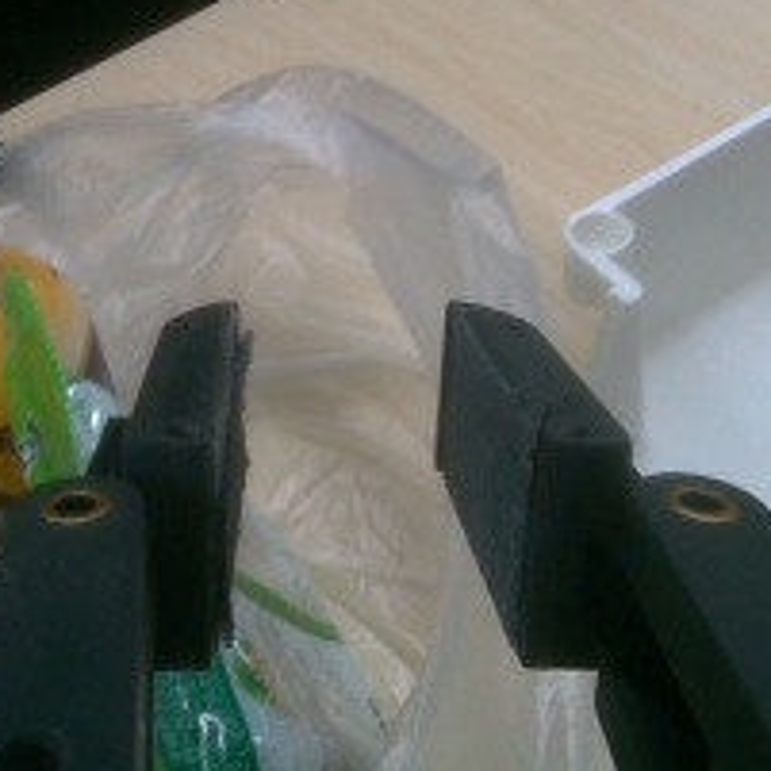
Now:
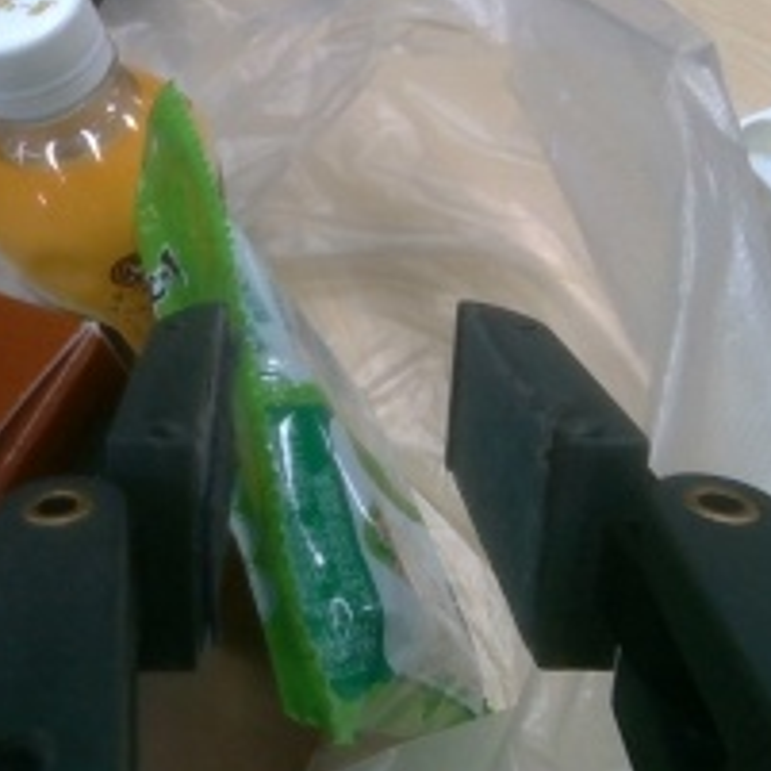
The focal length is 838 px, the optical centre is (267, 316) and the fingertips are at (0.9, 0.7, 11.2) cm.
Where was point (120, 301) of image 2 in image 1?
[7, 468]
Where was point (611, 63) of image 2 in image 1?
[415, 195]
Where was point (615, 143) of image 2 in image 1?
[428, 267]
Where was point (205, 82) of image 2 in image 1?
[83, 247]
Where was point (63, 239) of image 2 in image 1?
out of view
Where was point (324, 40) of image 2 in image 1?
[193, 192]
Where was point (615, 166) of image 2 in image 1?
[431, 287]
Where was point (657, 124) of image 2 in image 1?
[449, 250]
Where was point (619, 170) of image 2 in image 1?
[434, 291]
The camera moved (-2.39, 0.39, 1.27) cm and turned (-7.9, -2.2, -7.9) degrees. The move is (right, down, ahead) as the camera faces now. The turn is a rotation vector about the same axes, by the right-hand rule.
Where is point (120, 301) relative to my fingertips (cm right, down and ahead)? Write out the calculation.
In image 1: (7, 468)
Lens distortion: small
With the camera's turn undone = (7, 468) rotated by (7.9, 2.2, 7.9) degrees = (35, 316)
Parallax in x = 35 - 120 = -85 px
Pixels from centre = 35 - 267 = -232 px
Depth = (focal length * move right - pixels from centre * move ahead) / parallax = (838 * (-2.39) - (-232) * 1.27) / (-85) = (-2002.82 - (-294.64)) / (-85) = -1708.18 / (-85) = 20.1 cm
Right of the camera = (x - centre x) * depth / focal length = (120 - 267) * 20.1 / 838 = -3.5 cm
Down from the camera = (y - centre y) * depth / focal length = (301 - 316) * 20.1 / 838 = -0.4 cm
Offset = (right, down, depth) - fingertips = (-3.5, -0.4, 20.1) - (0.9, 0.7, 11.2) = (-4.4, -1.1, 8.9) cm
Between the fingers? no
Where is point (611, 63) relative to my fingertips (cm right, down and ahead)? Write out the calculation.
In image 1: (415, 195)
Lens distortion: small
With the camera's turn undone = (415, 195) rotated by (7.9, 2.2, 7.9) degrees = (477, 98)
Parallax in x = 477 - 611 = -134 px
Pixels from centre = 477 - 267 = 210 px
Depth = (focal length * move right - pixels from centre * move ahead) / parallax = (838 * (-2.39) - 210 * 1.27) / (-134) = (-2002.82 - 266.7) / (-134) = -2269.52 / (-134) = 16.9 cm
Right of the camera = (x - centre x) * depth / focal length = (611 - 267) * 16.9 / 838 = 6.9 cm
Down from the camera = (y - centre y) * depth / focal length = (63 - 316) * 16.9 / 838 = -5.1 cm
Offset = (right, down, depth) - fingertips = (6.9, -5.1, 16.9) - (0.9, 0.7, 11.2) = (6.0, -5.8, 5.7) cm
Between the fingers? no
